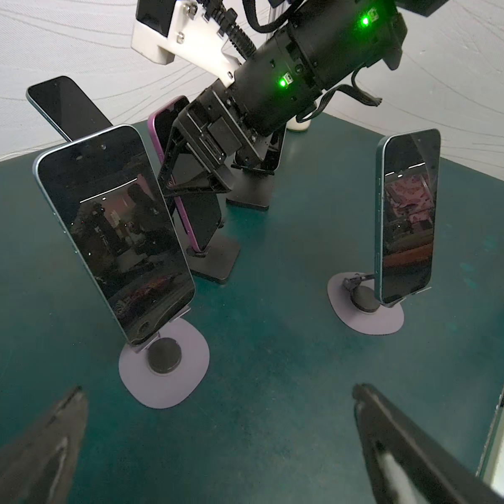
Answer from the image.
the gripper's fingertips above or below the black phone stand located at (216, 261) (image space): Below.
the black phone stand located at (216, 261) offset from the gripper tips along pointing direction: 250 mm.
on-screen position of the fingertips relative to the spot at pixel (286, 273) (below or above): Below.
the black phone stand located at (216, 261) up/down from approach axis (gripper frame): Down: 95 mm.
